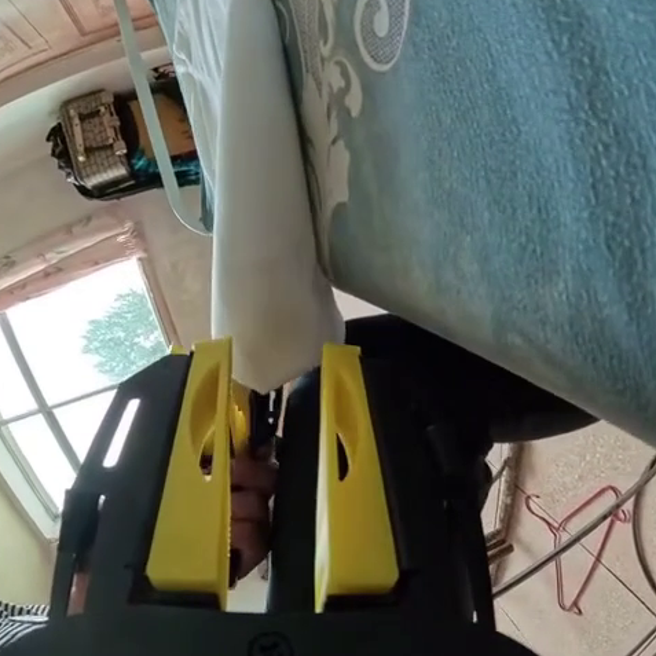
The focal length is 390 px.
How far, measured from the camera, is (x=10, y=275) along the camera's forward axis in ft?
10.271

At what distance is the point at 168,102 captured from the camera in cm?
256.7

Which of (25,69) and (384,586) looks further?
(25,69)

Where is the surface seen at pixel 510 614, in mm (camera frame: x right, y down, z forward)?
(1243, 1766, 1906)

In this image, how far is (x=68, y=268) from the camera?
3358 mm

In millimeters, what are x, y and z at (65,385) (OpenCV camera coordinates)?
(-3218, 671, 3992)

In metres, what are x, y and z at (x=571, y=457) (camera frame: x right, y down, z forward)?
(1.018, 0.501, 1.373)

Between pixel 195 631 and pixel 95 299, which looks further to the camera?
pixel 95 299

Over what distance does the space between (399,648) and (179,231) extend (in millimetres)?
3993

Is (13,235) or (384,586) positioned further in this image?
(13,235)

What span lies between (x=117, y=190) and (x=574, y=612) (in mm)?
4131

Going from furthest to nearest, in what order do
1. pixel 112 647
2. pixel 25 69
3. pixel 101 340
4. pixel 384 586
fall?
pixel 101 340 → pixel 25 69 → pixel 384 586 → pixel 112 647

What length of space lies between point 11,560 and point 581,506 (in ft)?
18.417

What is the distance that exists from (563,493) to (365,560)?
1.851 metres

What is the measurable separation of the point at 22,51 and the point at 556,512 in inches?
149.14

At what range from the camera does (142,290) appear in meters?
3.868

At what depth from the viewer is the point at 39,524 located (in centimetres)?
383.0

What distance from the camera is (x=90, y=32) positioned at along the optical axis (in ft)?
5.537

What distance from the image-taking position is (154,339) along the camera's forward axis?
13.425 feet

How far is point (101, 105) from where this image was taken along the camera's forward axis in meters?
2.290

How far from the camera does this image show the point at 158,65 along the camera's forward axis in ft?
7.525

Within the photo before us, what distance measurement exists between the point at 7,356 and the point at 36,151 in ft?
8.256

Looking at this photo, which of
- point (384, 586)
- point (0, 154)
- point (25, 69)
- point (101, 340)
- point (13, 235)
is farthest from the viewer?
point (101, 340)
